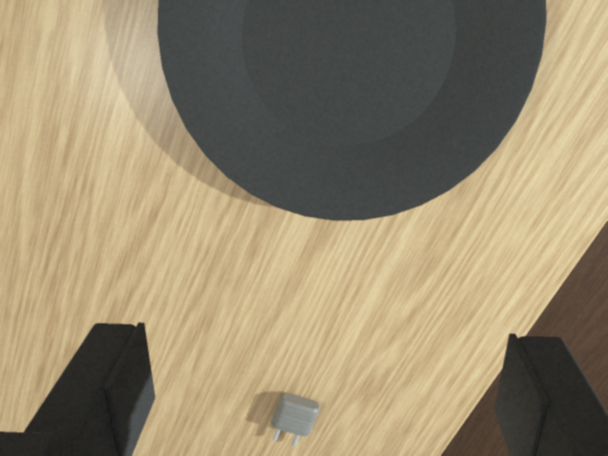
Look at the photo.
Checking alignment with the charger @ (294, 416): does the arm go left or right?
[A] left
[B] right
A
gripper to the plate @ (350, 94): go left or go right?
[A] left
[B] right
B
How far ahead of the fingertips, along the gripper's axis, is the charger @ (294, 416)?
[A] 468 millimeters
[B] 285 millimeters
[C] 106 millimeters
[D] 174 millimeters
B
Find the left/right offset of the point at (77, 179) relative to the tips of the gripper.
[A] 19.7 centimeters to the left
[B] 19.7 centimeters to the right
A
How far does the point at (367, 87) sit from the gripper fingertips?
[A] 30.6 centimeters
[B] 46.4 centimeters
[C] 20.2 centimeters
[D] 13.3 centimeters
A
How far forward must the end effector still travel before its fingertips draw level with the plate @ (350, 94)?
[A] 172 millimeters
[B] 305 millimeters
B
